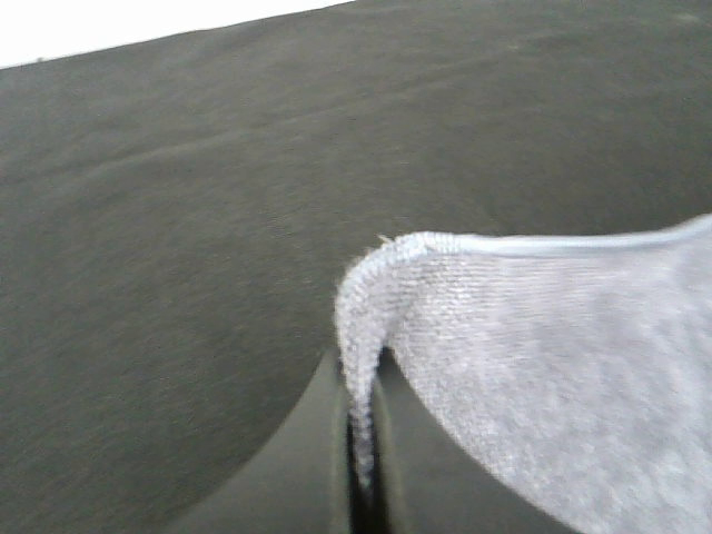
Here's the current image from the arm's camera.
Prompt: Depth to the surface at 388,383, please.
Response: The surface at 388,383 is at a depth of 0.098 m.

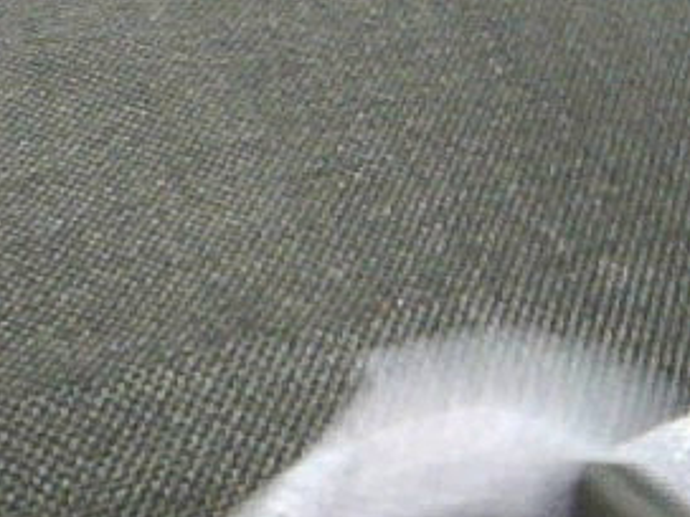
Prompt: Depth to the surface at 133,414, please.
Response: The surface at 133,414 is at a depth of 0.169 m.

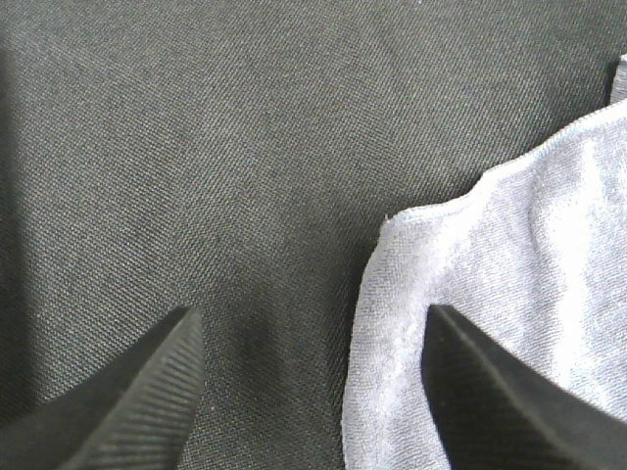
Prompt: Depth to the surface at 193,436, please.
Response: The surface at 193,436 is at a depth of 0.205 m.

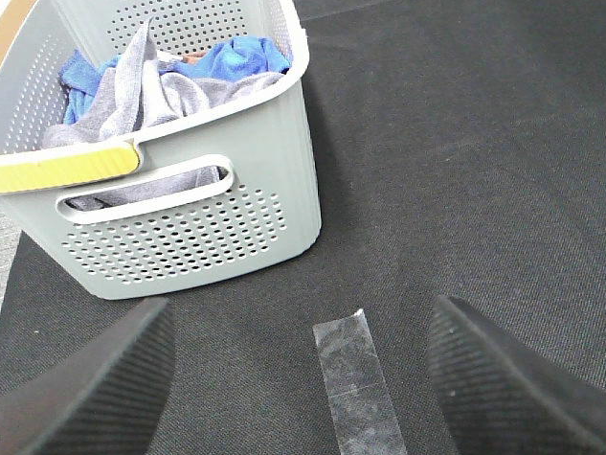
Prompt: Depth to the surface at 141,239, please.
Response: The surface at 141,239 is at a depth of 0.363 m.

